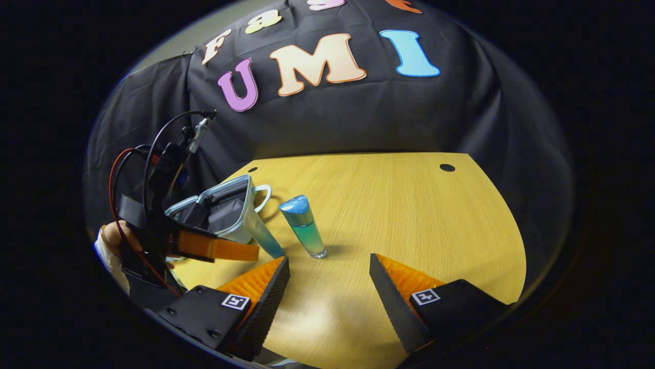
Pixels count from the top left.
i need the depth for the capped bottle at pixel [306, 228]
Answer:
about 22.3 cm
i need the depth for point [361, 269]
Answer:
about 24.0 cm
i need the depth for point [275, 176]
Answer:
about 66.3 cm
i need the depth for point [334, 96]
Answer:
about 55.3 cm
i need the depth for point [293, 180]
Answer:
about 58.7 cm
i need the depth for point [352, 201]
Answer:
about 41.1 cm
Estimate the camera's range to point [411, 76].
Answer:
about 41.7 cm
How far does the camera sit from point [338, 130]?
Answer:
about 65.0 cm
